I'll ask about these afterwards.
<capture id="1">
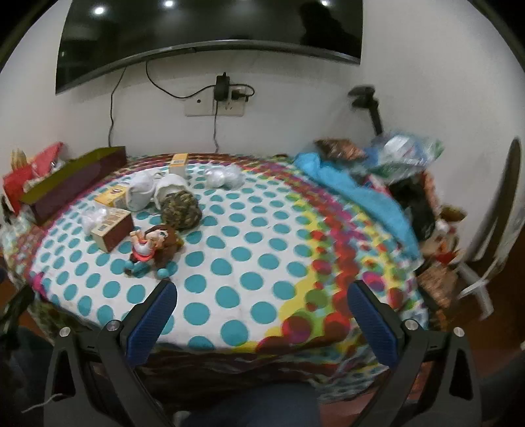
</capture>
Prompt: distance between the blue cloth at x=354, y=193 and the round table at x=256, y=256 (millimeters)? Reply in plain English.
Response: I'd say 236 mm.

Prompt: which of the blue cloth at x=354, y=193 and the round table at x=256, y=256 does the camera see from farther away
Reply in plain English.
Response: The blue cloth is further.

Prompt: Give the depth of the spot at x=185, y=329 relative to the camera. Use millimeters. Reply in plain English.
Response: Roughly 151 mm from the viewpoint.

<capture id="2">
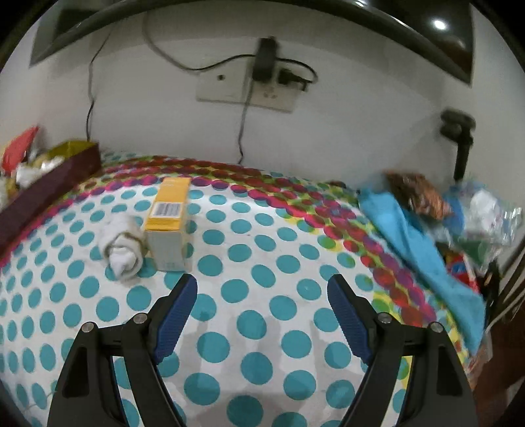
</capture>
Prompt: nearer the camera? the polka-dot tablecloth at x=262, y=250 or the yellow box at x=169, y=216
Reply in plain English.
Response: That's the yellow box.

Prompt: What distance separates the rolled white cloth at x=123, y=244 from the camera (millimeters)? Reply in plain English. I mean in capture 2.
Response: It's 142 mm away.

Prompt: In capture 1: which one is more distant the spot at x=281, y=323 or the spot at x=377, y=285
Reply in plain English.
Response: Looks like the spot at x=377, y=285.

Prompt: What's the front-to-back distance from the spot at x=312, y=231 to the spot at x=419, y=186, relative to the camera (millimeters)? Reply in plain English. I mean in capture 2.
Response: 39 mm behind.

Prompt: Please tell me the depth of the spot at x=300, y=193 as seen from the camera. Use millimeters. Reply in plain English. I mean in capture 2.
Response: Looks like 322 mm.

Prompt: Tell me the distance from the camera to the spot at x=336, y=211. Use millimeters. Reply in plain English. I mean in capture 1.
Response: Around 337 mm.

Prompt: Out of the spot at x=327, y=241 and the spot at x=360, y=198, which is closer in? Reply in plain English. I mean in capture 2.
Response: The spot at x=327, y=241, it seems.

